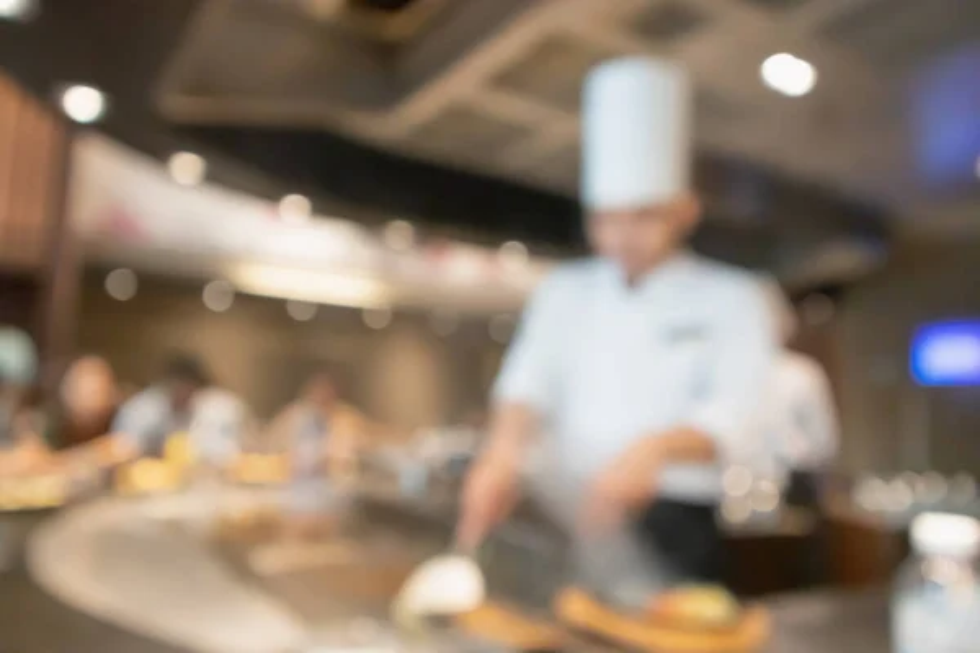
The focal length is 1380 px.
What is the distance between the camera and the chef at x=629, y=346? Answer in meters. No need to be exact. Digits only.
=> 2.6
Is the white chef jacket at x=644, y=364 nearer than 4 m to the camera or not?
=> Yes
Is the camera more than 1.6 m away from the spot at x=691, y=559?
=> Yes
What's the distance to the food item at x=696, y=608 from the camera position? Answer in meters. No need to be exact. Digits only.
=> 2.4
